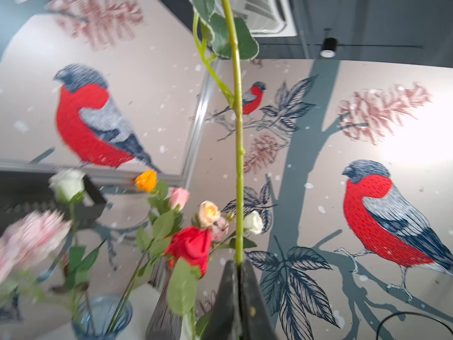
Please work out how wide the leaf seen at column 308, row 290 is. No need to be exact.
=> 78 mm
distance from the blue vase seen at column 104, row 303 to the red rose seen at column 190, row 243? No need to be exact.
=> 340 mm
